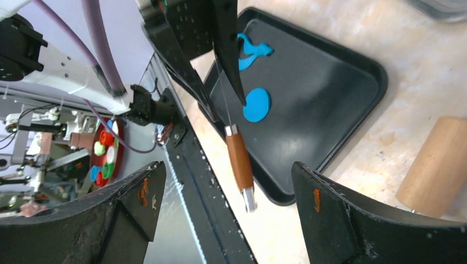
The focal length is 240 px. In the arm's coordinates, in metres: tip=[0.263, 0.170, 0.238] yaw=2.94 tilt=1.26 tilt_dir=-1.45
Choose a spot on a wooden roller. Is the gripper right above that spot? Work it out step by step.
Wooden roller: at (433, 181)
Where the gripper would land: (354, 181)
Gap right in the image ≈ 0.083 m
Gap up in the image ≈ -0.005 m
Image right, in the arm's axes = (cos(yaw), sin(yaw)) = (cos(2.94), sin(2.94)) = (-0.980, 0.200)
Image up, in the arm's axes = (-sin(yaw), cos(yaw)) = (-0.200, -0.980)
Move = gap right · image right + gap up · image up = 0.083 · (-0.980, 0.200) + (-0.005) · (-0.200, -0.980) = (-0.080, 0.021) m
New position = tip + move = (0.263, 0.170) + (-0.080, 0.021) = (0.183, 0.191) m
Length of the move = √((-0.080)² + 0.021²) = 0.083 m
Lined up (within 0.02 m)? 0.083 ≥ 0.02, so no
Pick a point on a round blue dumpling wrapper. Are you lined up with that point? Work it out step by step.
Round blue dumpling wrapper: at (256, 108)
Where the gripper would land: (354, 181)
Gap right in the image ≈ -0.155 m
Gap up in the image ≈ 0.140 m
Image right, in the arm's axes = (cos(yaw), sin(yaw)) = (cos(2.94), sin(2.94)) = (-0.980, 0.200)
Image up, in the arm's axes = (-sin(yaw), cos(yaw)) = (-0.200, -0.980)
Move = gap right · image right + gap up · image up = -0.155 · (-0.980, 0.200) + 0.140 · (-0.200, -0.980) = (0.124, -0.168) m
New position = tip + move = (0.263, 0.170) + (0.124, -0.168) = (0.387, 0.002) m
Length of the move = √(0.124² + (-0.168)²) = 0.209 m
Lined up (within 0.02 m)? 0.209 ≥ 0.02, so no
